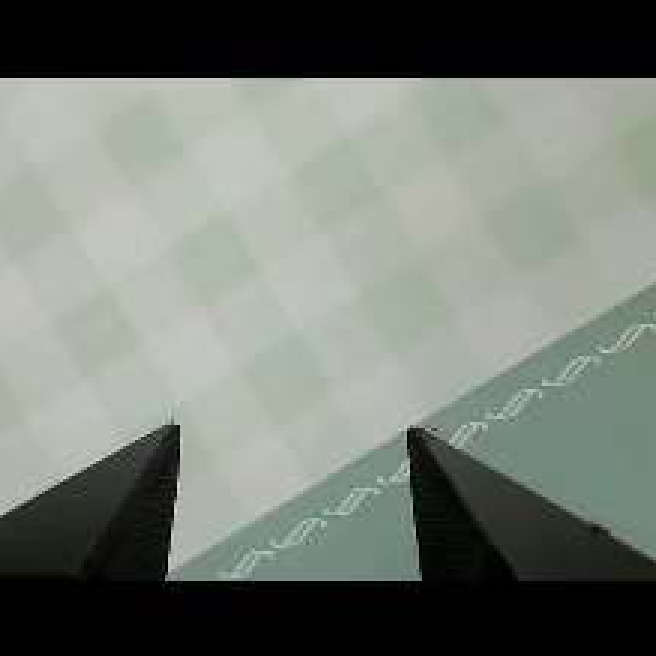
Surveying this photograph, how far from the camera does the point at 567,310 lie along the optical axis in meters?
0.398

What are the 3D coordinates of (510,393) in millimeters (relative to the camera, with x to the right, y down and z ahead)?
(100, 36, 399)

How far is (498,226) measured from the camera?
1.304 feet

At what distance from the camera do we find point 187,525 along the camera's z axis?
1.313ft

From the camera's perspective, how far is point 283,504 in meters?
0.400

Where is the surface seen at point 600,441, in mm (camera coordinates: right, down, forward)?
(149, 63, 398)

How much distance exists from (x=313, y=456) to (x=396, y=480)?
0.159 feet

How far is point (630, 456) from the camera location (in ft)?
1.306

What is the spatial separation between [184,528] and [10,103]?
25.7 cm

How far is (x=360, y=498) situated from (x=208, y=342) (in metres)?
0.122

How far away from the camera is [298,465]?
1.312ft

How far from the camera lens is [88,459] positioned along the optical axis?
0.401 m

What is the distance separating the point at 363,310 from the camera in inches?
15.70

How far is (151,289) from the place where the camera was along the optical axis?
399 mm

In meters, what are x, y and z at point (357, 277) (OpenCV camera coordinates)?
(0.016, -0.028, 0.399)

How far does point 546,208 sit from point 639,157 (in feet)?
0.184

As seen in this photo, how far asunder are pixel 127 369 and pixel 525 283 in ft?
0.740

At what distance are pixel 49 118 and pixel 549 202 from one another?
0.280 m
